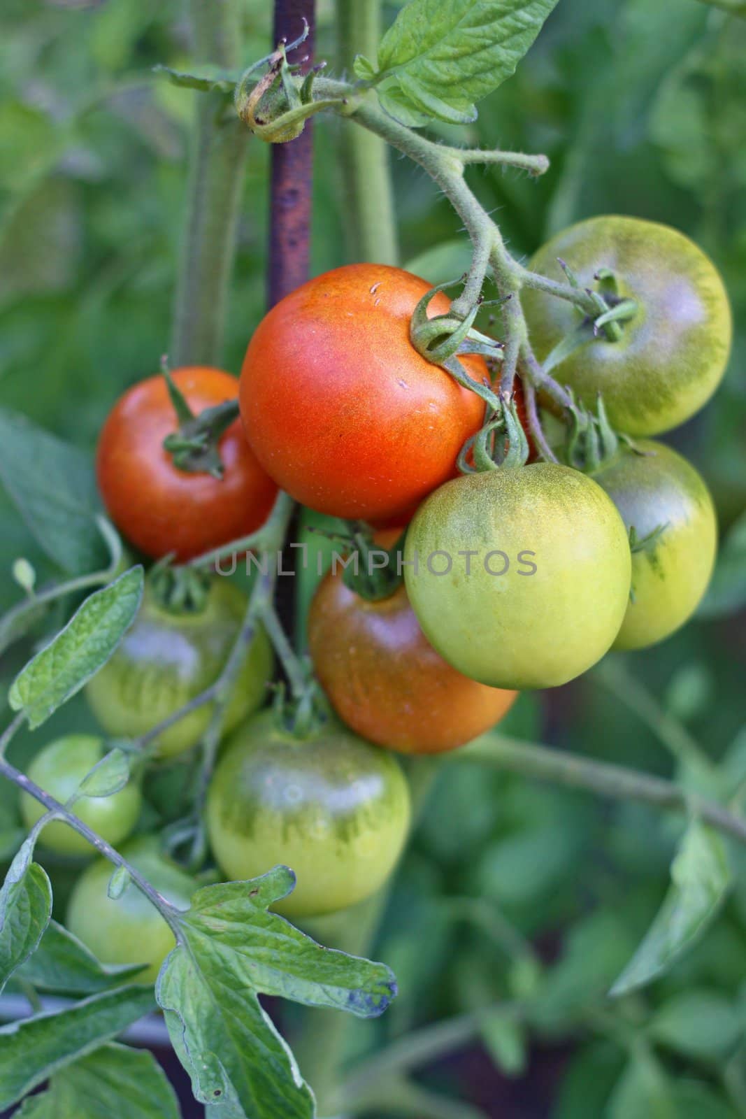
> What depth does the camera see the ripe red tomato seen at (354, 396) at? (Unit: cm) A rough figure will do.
~37 centimeters
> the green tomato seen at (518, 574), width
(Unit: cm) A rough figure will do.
~5 centimeters
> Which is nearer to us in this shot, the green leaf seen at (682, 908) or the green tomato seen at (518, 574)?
the green tomato
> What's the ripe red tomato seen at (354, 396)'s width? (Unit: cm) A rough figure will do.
~6 centimeters
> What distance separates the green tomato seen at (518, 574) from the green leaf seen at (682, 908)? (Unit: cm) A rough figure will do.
~15 centimeters
